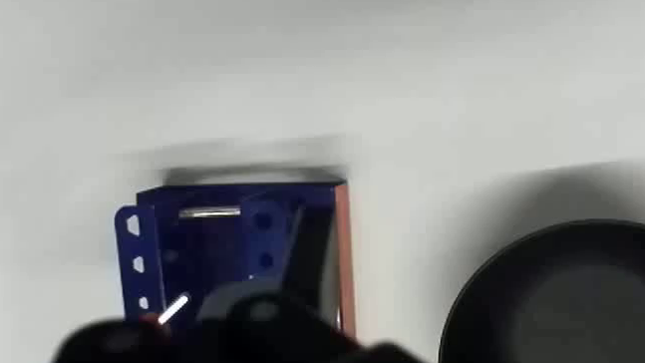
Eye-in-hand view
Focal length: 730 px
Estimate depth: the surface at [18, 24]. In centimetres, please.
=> About 50.2 centimetres
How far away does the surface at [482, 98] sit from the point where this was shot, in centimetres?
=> About 41.8 centimetres
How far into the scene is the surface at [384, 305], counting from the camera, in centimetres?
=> About 44.4 centimetres
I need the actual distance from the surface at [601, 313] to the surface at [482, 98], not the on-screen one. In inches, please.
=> About 5.6 inches
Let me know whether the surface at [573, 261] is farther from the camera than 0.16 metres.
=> Yep
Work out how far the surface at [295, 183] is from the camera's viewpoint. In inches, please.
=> About 17.5 inches
